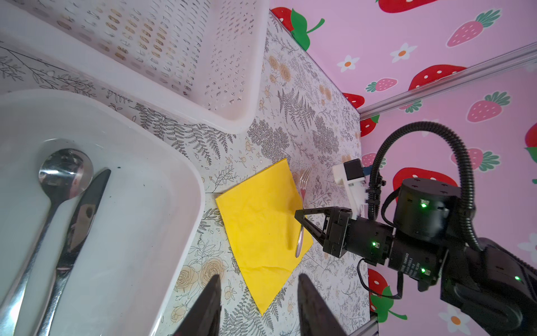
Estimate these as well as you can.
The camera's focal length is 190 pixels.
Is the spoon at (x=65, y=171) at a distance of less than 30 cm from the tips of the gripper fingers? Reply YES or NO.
YES
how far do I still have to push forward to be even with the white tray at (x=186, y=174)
12.9 cm
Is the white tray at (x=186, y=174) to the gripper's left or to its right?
left
